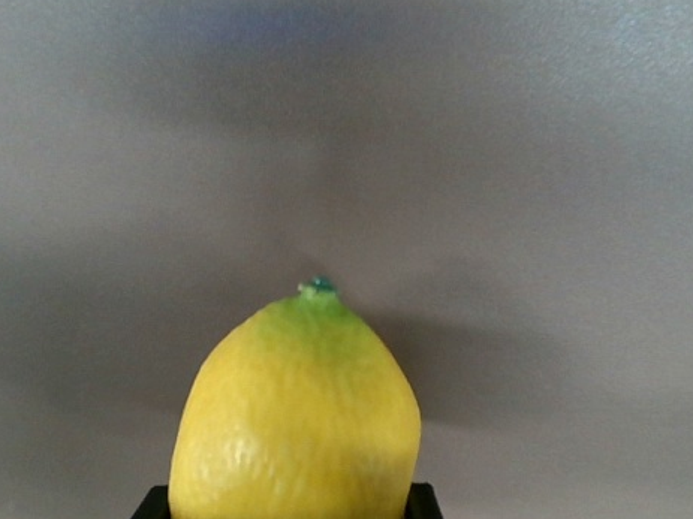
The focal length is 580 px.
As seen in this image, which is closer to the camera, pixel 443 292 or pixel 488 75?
pixel 488 75

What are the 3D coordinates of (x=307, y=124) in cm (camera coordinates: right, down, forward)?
(-1.1, -3.6, 16.0)

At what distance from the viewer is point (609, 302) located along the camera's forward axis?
0.16 metres

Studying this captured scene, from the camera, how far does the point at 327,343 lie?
14.0cm

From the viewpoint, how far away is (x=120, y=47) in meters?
0.16

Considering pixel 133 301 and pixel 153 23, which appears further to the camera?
pixel 133 301

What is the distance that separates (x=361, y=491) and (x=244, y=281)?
3.11 inches

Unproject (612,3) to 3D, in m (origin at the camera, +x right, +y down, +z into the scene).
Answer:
(0.062, -0.059, 0.139)

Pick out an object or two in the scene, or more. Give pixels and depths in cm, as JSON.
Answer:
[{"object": "lemon", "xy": [297, 456], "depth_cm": 12.2}]

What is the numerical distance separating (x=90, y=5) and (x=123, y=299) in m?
0.09

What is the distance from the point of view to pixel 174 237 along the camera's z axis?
0.585 feet

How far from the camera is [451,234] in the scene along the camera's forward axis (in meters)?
0.16

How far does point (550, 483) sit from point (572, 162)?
0.11 m

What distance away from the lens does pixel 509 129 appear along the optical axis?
0.15 m

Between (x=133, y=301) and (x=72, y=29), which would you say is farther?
(x=133, y=301)

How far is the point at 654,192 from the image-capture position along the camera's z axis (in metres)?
0.15

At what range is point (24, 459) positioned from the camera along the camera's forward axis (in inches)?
8.89
